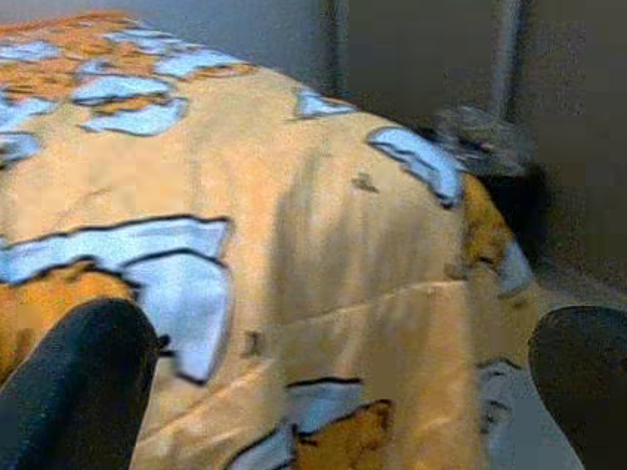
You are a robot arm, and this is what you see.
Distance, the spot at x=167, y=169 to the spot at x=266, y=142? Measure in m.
About 0.11 m.
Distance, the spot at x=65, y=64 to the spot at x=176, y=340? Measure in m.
About 0.75 m.
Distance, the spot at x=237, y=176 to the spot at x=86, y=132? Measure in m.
About 0.23 m.
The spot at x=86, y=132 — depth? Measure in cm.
About 69 cm.
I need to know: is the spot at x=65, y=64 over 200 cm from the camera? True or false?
False.
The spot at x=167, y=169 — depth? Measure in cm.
About 58 cm.
